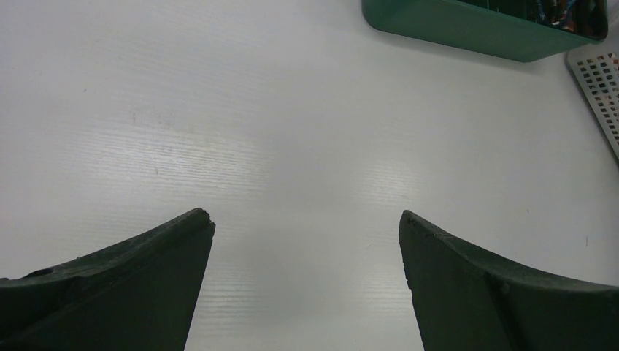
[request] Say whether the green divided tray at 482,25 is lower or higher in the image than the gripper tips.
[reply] higher
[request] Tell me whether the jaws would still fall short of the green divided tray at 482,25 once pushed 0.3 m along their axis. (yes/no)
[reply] no
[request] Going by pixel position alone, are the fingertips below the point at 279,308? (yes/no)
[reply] no
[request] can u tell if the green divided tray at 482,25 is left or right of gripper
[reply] right
